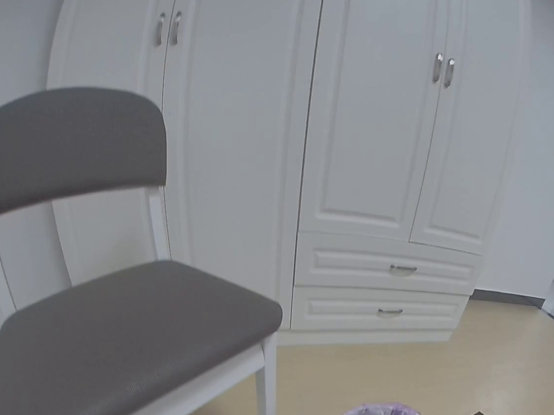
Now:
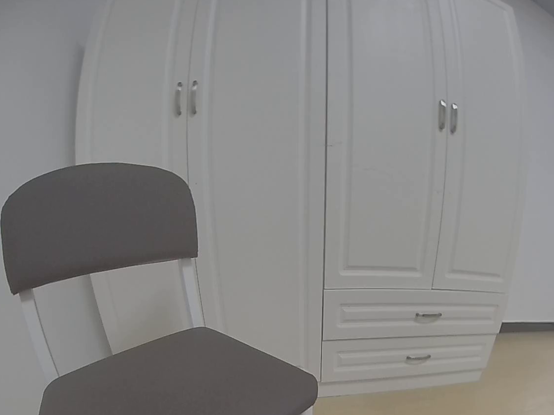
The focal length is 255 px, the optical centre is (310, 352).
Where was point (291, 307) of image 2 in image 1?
[262, 248]
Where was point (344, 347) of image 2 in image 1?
[315, 294]
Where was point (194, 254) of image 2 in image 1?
[162, 182]
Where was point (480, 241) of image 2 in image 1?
[463, 200]
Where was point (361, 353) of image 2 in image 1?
[332, 302]
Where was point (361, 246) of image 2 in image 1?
[339, 190]
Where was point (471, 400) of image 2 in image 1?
[439, 358]
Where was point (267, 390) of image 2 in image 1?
[228, 314]
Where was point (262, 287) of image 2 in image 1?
[233, 226]
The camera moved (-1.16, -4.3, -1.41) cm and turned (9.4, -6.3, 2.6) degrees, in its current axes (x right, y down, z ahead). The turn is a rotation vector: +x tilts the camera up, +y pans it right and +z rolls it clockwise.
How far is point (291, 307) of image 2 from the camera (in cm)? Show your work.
Match in image 1: (262, 248)
Lens distortion: too large to triangulate
Depth by eye ~ 83.2 cm
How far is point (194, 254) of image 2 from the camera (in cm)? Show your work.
Match in image 1: (162, 182)
Lens distortion: too large to triangulate
Depth by eye ~ 51.7 cm
